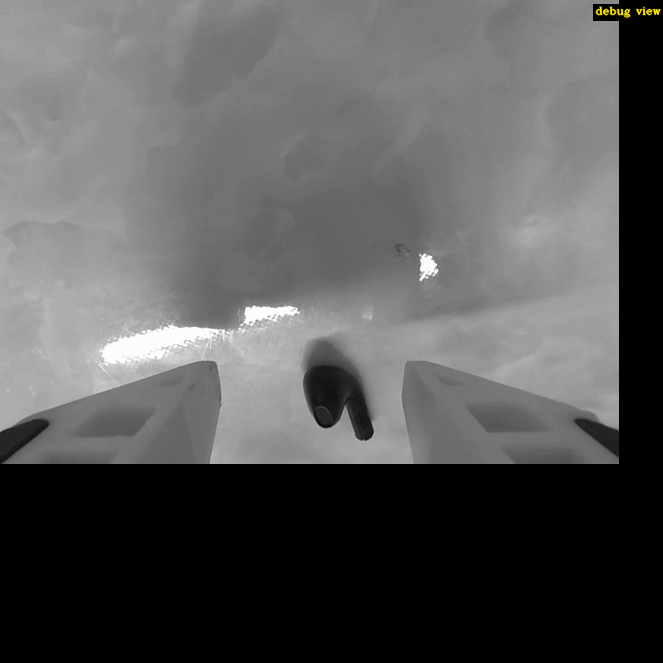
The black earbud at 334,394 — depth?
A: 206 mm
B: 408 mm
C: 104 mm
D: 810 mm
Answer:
C
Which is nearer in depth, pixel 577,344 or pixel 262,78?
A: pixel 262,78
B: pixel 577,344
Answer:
A
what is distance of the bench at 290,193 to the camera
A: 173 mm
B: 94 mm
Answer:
B
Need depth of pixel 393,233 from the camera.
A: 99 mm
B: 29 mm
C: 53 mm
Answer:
A
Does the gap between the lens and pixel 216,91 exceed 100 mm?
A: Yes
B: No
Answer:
B
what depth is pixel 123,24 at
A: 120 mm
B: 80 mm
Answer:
B
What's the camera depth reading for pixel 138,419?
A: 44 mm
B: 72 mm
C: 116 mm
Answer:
B
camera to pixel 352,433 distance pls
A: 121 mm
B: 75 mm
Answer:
A
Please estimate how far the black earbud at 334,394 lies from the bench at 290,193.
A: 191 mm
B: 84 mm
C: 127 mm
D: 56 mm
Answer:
D
